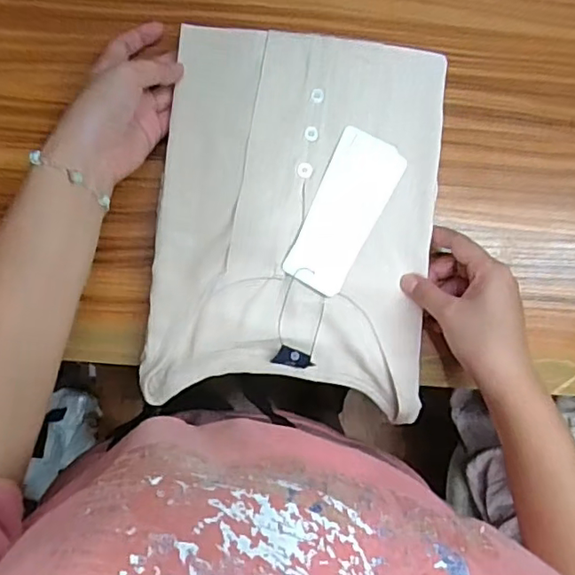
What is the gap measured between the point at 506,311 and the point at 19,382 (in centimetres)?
30.9

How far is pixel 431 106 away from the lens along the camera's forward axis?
1.449 feet

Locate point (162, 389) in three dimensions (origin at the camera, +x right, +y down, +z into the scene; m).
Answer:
(-0.092, 0.076, 0.429)

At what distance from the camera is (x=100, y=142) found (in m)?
0.373

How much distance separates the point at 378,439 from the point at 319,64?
3.523 feet

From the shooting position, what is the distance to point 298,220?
433mm

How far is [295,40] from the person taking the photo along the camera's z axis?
0.431 meters

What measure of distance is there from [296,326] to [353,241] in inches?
3.03

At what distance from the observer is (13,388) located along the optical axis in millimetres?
308

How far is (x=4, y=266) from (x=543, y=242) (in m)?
0.402

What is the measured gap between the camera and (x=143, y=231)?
0.452m

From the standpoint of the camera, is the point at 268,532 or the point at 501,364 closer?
the point at 268,532

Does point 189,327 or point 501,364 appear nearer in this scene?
point 501,364

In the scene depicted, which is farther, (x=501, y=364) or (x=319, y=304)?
(x=319, y=304)

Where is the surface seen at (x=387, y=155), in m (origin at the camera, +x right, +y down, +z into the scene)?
(0.075, -0.100, 0.439)

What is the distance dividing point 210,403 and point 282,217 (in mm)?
763

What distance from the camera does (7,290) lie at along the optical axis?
326 millimetres

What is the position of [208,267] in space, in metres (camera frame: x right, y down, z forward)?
(-0.058, -0.015, 0.425)

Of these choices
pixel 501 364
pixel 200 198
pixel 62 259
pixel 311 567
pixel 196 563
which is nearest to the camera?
pixel 196 563

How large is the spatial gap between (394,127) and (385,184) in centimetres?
4.3

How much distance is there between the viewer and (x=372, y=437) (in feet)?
4.415

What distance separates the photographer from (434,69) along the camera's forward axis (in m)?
0.444

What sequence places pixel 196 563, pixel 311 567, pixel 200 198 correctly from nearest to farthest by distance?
pixel 196 563 < pixel 311 567 < pixel 200 198
